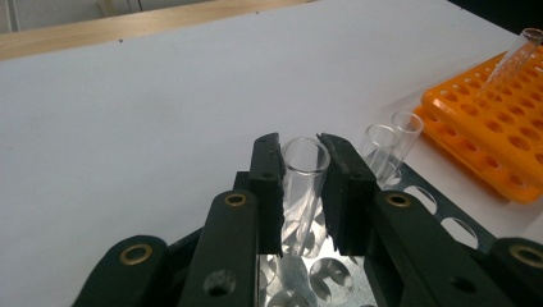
- how much deeper in the frame is the surface at [27, 79] than the surface at [54, 151]
- The difference in camera distance, the surface at [27, 79] minus the surface at [54, 151], is 4.9 centimetres.
- What's the distance to the surface at [89, 105] from the camera position?
- In camera coordinates, the surface at [89, 105] has a depth of 26.5 centimetres.
- From this vantage point, how far off is the surface at [242, 120]?
- The camera's distance to the surface at [242, 120] comes out to 27.7 centimetres.
- Camera distance of the surface at [173, 151]?
- Along the camera's viewing axis, the surface at [173, 151] is 24.4 centimetres out.
- what depth is the surface at [421, 70] at
- The surface at [421, 70] is at a depth of 37.7 centimetres.
- please estimate depth for the surface at [432, 181]
- The camera's distance to the surface at [432, 181] comes out to 25.7 centimetres.
- Any idea how far the surface at [173, 151] is from the surface at [242, 120]?
- The actual distance between the surface at [173, 151] and the surface at [242, 120] is close to 7.3 centimetres.
